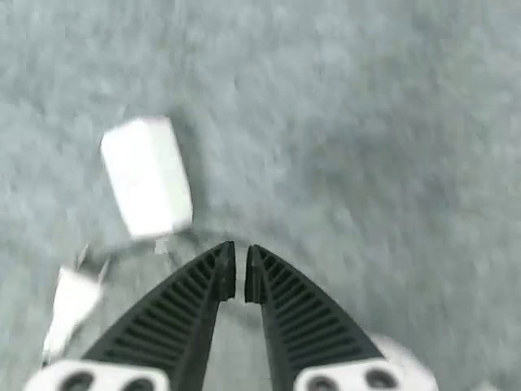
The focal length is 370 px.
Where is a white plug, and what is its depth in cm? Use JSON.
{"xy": [140, 150], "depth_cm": 17.6}
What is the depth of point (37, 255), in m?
0.189
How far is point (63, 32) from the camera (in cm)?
18.6
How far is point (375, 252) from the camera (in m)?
0.202
